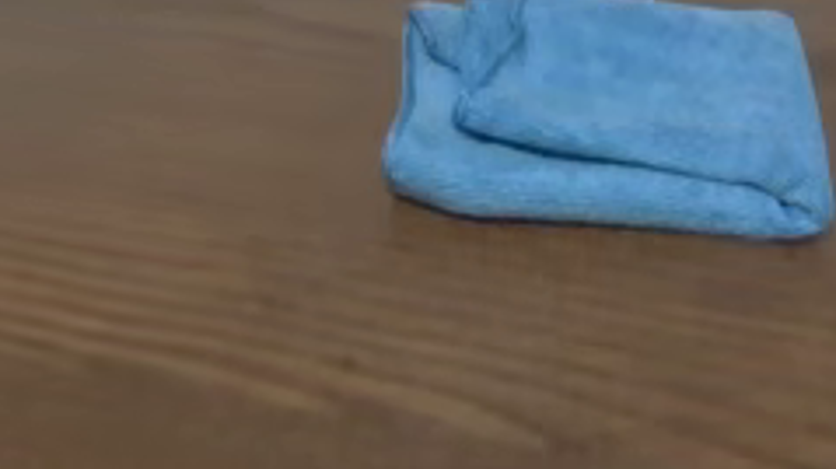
What length does the blue cloth @ x=596, y=110 have? Tell me briefly. Around 0.15 meters long.
